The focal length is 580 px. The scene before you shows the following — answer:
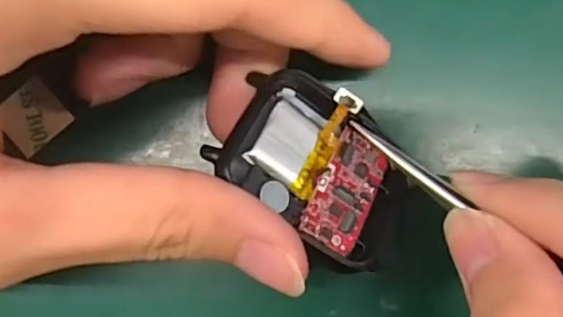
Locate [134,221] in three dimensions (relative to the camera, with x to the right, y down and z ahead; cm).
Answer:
(-2.8, 1.2, 11.2)

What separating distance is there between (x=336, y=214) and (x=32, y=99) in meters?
0.082

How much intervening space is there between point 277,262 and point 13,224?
4.9 centimetres

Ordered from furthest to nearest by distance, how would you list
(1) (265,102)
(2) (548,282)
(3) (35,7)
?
(1) (265,102)
(2) (548,282)
(3) (35,7)

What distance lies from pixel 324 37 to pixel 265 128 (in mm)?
25

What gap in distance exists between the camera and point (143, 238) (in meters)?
0.114

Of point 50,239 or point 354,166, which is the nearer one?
point 50,239

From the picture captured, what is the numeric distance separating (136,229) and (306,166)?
4.3 cm

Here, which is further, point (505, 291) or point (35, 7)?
point (505, 291)

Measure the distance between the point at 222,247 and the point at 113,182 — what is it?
2.5cm

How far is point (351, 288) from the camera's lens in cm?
15.2

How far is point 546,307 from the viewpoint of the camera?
0.105m

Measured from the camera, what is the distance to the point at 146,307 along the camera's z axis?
14.8cm

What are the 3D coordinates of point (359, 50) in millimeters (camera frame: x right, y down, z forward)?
(18, -24, 130)

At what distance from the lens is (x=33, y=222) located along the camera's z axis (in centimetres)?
10.7

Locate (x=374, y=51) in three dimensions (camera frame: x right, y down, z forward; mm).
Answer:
(21, -25, 134)

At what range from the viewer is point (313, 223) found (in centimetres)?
13.3

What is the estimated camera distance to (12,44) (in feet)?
0.289

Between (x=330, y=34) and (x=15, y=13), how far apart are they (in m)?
0.061

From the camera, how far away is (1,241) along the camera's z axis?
10.5 cm

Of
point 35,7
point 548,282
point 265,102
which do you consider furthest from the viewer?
point 265,102

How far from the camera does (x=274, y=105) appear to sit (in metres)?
0.136

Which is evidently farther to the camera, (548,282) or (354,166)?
(354,166)
